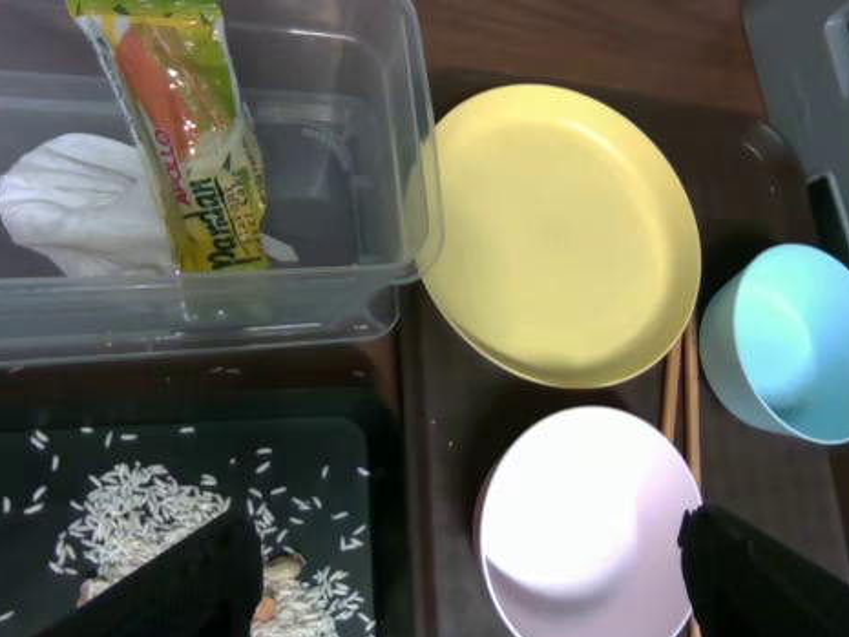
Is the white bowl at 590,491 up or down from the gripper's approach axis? Down.
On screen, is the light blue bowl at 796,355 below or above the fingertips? Above.
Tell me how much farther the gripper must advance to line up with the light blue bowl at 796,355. 0.273 metres.
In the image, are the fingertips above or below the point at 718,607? Above.
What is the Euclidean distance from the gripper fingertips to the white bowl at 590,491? 0.240 metres.
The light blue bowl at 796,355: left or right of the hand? Right.
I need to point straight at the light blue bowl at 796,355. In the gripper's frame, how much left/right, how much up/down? Right by 0.219 metres and down by 0.115 metres.
